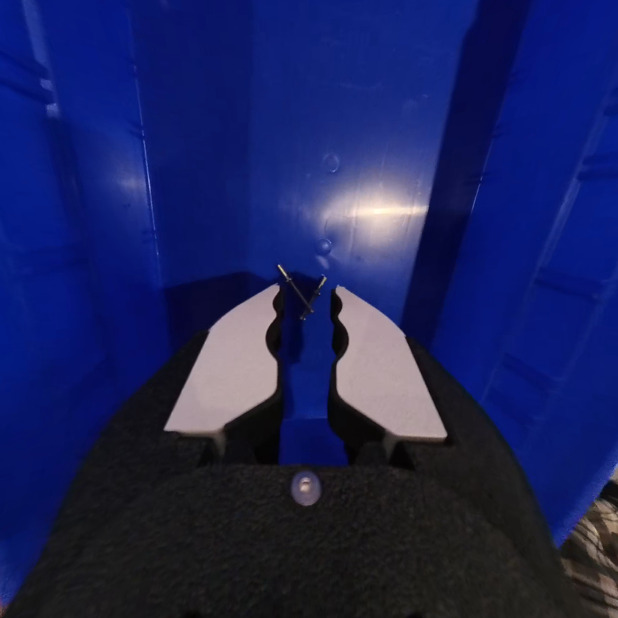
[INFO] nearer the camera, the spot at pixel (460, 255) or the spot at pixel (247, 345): The spot at pixel (247, 345)
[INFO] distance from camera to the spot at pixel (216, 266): 149 mm
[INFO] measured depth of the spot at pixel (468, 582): 39 mm
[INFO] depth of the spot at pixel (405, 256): 164 mm
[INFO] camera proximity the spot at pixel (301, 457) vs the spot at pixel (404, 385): The spot at pixel (404, 385)
